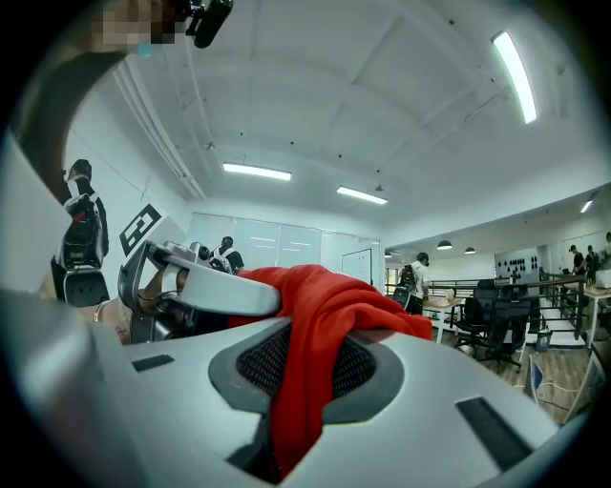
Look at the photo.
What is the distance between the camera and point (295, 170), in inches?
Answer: 131.9 inches
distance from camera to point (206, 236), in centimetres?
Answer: 307.9 centimetres
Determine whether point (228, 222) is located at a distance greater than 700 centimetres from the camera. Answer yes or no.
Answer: no
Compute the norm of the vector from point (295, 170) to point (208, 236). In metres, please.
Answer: 2.696 metres
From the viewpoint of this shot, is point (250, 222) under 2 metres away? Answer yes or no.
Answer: no
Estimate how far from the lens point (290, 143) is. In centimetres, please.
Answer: 274.2 centimetres
